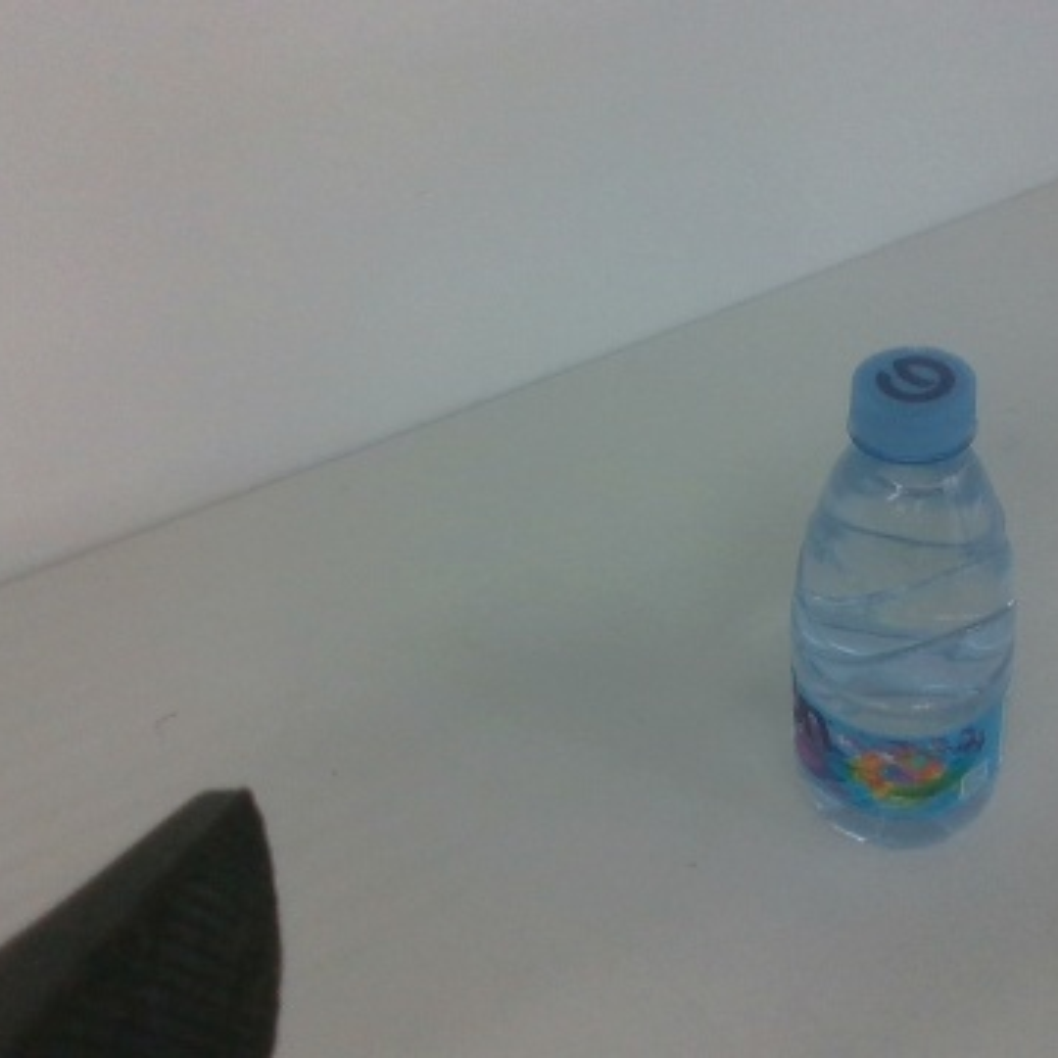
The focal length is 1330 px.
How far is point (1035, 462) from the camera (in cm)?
55.7
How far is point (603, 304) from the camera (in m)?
0.640
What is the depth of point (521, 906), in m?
0.414
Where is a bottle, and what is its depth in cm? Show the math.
Pixel: (900, 603)
Endpoints: (794, 596), (1012, 596)
Apparent size = 1012 - 794 = 218 px
True size ≈ 5.9 cm
Depth = focal length * true size / apparent size = 1330 * 5.9 / 218 = 36.0 cm
